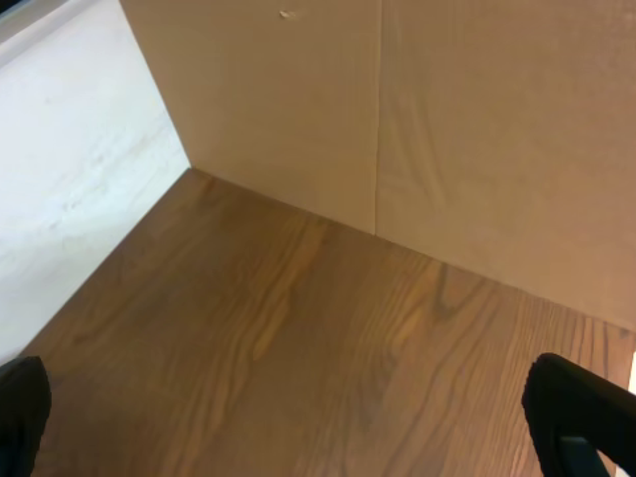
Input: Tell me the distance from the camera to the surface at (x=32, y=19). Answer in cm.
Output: 51.4 cm
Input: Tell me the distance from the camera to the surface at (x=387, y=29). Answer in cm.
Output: 44.1 cm
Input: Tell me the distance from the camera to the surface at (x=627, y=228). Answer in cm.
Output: 48.9 cm
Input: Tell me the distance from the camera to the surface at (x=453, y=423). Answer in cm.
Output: 56.5 cm
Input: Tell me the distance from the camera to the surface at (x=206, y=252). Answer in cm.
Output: 75.3 cm
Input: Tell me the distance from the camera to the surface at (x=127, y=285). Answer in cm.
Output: 72.5 cm
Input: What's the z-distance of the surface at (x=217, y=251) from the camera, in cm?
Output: 75.3 cm
